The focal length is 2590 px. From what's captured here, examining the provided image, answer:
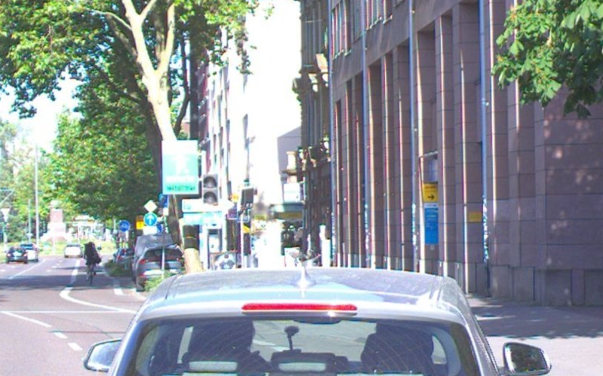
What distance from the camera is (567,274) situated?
5194 centimetres

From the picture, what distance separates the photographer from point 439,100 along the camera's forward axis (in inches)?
2942

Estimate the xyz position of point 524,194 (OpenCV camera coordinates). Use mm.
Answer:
(5138, 153, 59480)

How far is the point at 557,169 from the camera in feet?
183

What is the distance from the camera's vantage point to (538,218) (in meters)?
55.9

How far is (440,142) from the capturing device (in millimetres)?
74870

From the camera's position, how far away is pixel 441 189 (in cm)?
7443

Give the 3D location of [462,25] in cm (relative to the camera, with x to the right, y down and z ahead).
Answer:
(428, -431, 6881)

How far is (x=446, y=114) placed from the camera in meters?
74.5

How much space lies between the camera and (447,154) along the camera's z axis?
74.5m

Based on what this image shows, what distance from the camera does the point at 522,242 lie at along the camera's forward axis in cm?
5947
